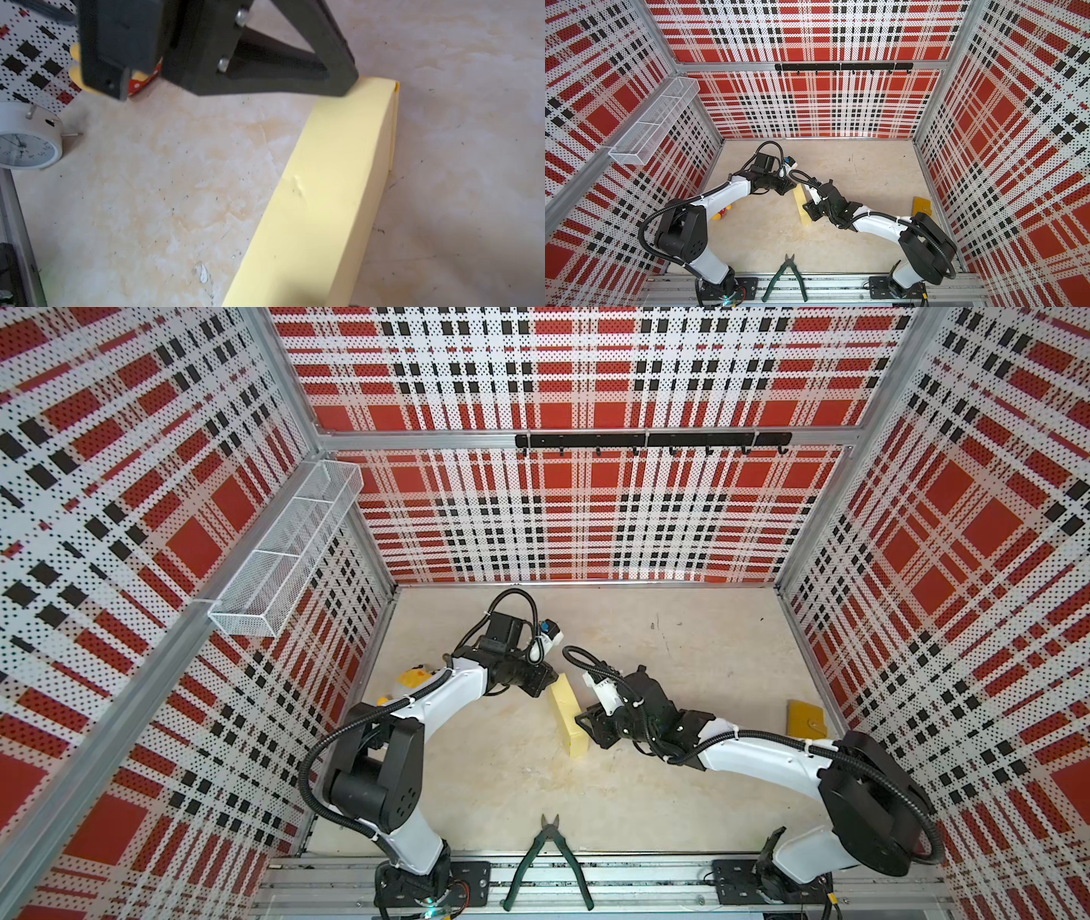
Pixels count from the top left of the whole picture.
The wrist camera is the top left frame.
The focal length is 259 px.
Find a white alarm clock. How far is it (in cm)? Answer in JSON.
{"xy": [19, 140], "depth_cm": 34.3}
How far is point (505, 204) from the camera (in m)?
0.189
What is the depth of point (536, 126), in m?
0.203
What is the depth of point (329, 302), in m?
0.113
